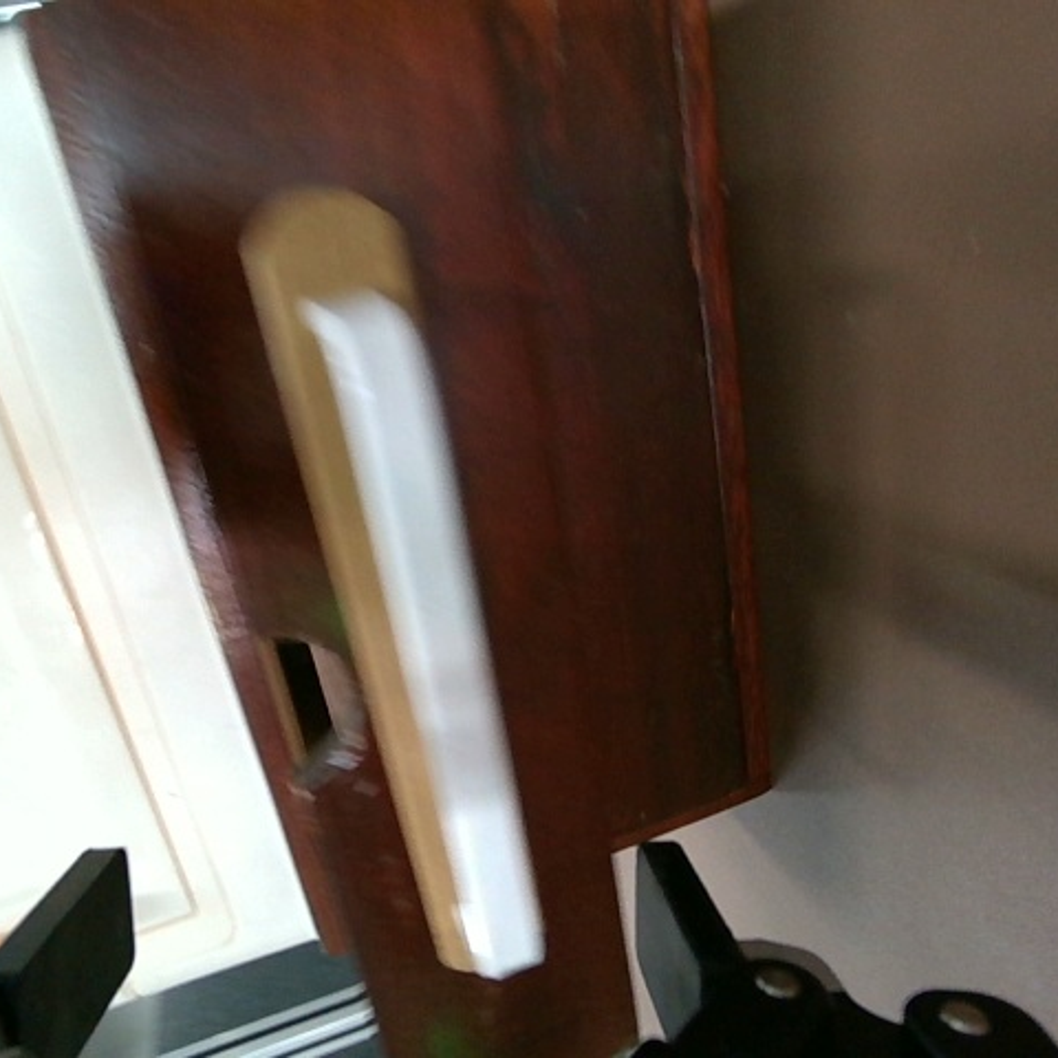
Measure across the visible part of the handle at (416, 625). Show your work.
Real span ≈ 18.8 cm
Endpoints: (308, 191), (505, 978)
Apparent span = √((505 - 308)² + (978 - 191)²) = 811 px
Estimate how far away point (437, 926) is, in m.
0.225
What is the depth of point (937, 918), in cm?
29.7
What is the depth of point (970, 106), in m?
0.198
